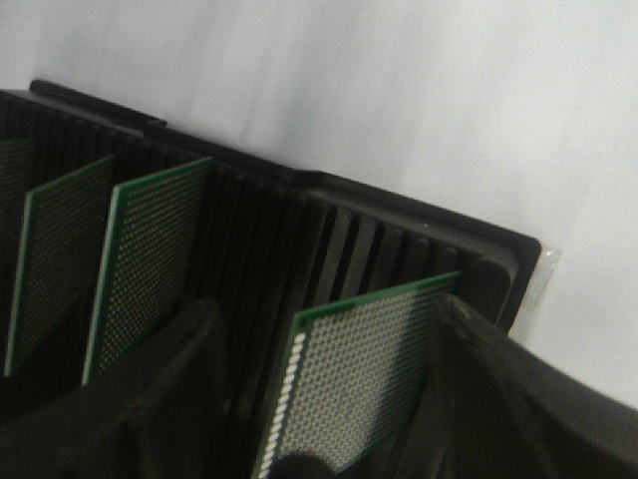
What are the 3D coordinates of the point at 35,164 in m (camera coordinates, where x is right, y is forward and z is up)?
(-0.129, 0.224, 0.025)

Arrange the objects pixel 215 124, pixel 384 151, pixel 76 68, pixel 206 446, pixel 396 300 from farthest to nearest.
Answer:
pixel 76 68 > pixel 215 124 > pixel 384 151 > pixel 396 300 > pixel 206 446

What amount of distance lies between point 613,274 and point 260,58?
6.62 inches

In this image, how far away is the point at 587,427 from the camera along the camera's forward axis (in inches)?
2.42

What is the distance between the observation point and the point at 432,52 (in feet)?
0.649

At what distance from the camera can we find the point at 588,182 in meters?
0.179

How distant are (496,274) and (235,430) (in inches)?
4.73

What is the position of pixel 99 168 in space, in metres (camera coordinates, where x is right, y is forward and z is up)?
(-0.085, 0.190, 0.020)

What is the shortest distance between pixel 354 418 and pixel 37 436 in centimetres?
9.7

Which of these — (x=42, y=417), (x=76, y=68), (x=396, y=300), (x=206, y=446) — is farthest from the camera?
(x=76, y=68)

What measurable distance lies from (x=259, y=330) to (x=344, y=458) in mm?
60

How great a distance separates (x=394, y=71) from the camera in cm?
20.3

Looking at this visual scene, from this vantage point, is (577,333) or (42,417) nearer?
(42,417)

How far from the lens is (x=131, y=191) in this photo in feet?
0.417

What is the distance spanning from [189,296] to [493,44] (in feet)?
0.508

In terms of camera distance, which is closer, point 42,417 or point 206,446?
point 42,417

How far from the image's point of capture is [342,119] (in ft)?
0.693

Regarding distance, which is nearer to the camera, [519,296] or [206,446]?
[206,446]

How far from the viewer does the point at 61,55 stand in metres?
0.265

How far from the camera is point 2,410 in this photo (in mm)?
236

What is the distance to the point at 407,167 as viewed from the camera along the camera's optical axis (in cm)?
20.2

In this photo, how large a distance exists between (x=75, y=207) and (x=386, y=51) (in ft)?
0.439

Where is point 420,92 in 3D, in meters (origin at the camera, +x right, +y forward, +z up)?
(0.041, 0.200, 0.051)
